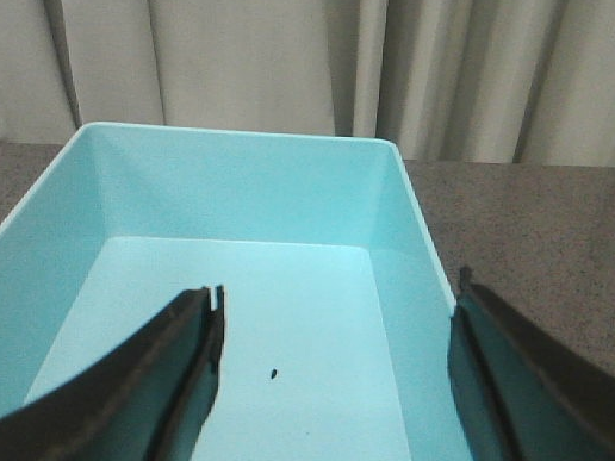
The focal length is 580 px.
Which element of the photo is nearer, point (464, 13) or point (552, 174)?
point (464, 13)

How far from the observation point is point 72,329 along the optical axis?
403 millimetres

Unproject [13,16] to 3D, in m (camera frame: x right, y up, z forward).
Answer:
(-0.274, 0.201, 0.549)

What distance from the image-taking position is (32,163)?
595 millimetres

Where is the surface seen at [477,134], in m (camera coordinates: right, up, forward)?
(0.202, 0.115, 0.683)

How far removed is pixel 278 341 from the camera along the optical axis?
1.325ft

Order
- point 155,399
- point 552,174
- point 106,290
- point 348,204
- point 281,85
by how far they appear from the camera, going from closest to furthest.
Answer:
point 155,399 < point 106,290 < point 348,204 < point 281,85 < point 552,174

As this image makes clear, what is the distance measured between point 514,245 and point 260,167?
0.247 m

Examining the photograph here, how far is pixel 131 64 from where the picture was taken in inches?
22.89

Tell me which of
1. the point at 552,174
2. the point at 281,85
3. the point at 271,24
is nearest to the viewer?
the point at 271,24

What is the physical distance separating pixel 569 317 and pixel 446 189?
0.678 feet

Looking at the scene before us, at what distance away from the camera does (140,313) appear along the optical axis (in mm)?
420

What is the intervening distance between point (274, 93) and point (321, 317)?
28.5 centimetres

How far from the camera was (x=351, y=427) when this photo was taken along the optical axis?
0.350m

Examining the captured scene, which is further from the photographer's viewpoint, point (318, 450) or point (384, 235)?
point (384, 235)

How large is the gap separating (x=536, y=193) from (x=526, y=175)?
4.2 centimetres

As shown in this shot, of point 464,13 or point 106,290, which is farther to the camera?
point 464,13

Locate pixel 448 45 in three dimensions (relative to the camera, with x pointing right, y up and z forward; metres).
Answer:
(0.157, 0.205, 0.633)

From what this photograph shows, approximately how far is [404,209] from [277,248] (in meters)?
0.140

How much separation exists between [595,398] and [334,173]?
396 mm

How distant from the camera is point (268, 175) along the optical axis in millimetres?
464

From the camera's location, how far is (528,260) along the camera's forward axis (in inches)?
20.25

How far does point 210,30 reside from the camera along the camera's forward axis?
59.6 cm
